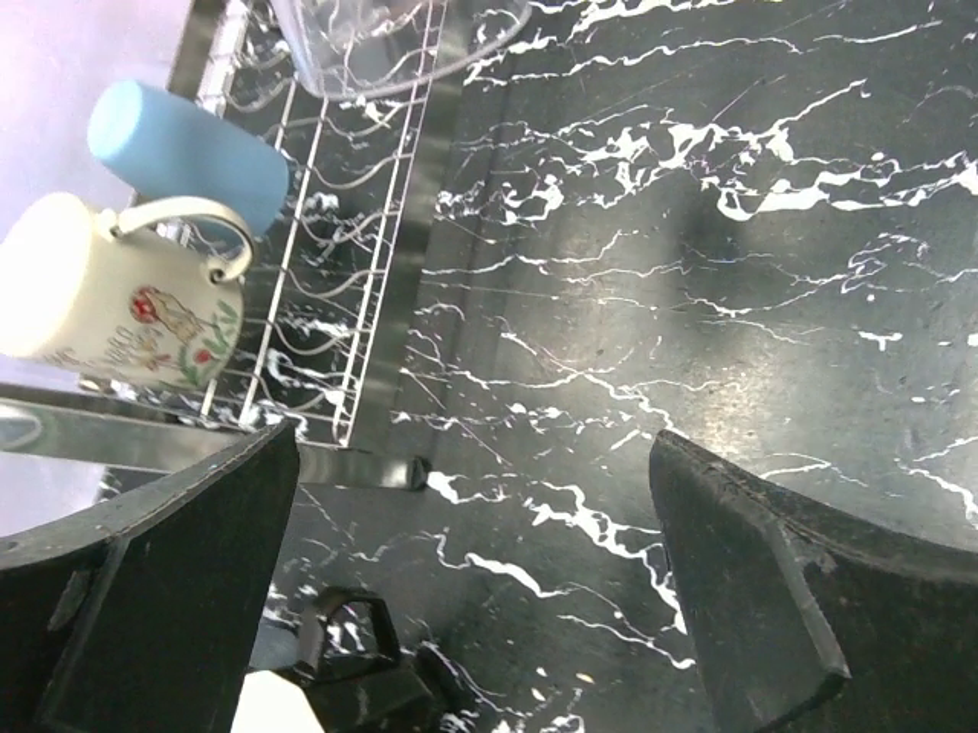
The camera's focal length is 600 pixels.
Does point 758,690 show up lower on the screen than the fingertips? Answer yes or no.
Yes.
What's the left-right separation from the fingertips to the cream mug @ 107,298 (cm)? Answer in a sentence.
I'd say 21 cm to the left.
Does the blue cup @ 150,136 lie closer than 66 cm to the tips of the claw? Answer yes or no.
Yes.
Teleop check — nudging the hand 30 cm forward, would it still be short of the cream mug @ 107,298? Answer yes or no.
No.
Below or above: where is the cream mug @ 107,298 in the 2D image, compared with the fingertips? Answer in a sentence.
In the 2D image, the cream mug @ 107,298 is above the fingertips.
